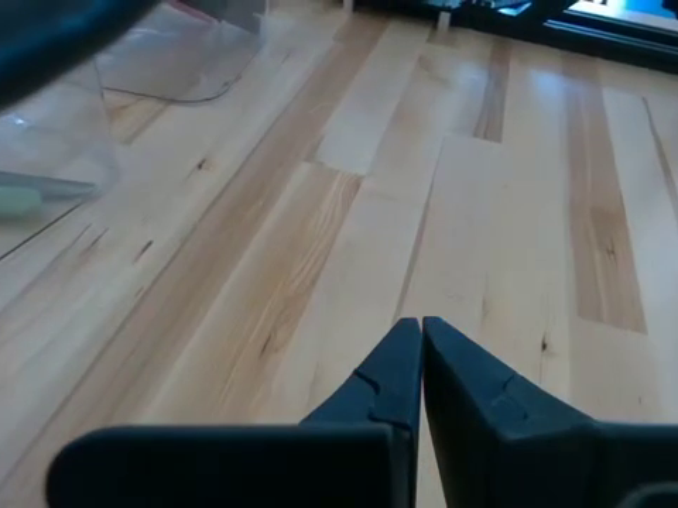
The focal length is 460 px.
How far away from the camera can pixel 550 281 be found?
251 mm

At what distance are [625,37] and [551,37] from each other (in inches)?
3.21

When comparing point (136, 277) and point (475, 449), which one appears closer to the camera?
point (475, 449)

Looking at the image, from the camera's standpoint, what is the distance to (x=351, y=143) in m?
0.331

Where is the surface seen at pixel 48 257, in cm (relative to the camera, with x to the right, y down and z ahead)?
(-14.7, 0.2, 24.6)

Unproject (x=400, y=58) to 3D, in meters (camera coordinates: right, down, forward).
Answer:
(0.059, -0.185, 0.429)

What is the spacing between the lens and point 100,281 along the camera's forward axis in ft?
0.778

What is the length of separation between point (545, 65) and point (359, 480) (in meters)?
0.502

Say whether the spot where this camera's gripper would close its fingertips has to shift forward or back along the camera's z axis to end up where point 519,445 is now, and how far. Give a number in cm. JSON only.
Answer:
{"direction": "back", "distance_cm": 5.8}

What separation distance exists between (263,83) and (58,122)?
5.79 inches

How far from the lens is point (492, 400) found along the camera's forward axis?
0.064 metres

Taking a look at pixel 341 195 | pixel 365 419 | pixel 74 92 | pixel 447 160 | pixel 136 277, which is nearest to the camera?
pixel 365 419

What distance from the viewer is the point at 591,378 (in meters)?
0.210

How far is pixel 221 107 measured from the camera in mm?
352

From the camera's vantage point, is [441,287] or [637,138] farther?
[637,138]

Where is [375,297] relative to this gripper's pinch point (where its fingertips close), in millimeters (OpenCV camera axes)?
(-1, 2, 130)

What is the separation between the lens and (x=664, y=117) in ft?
1.275

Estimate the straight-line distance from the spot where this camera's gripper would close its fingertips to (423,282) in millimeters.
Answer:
141

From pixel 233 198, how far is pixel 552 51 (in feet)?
1.269

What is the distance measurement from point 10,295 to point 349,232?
0.556 ft

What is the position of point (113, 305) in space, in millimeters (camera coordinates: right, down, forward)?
(-107, 25, 228)

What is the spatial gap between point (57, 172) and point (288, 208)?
141 mm

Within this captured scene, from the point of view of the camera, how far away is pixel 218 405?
19.6 cm

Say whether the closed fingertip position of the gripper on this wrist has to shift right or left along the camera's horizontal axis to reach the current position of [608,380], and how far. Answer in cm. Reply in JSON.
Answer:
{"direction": "right", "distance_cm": 11.1}

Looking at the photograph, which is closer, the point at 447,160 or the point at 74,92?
the point at 447,160

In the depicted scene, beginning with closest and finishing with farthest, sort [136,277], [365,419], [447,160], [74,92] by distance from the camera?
[365,419]
[136,277]
[447,160]
[74,92]

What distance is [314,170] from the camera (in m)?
0.307
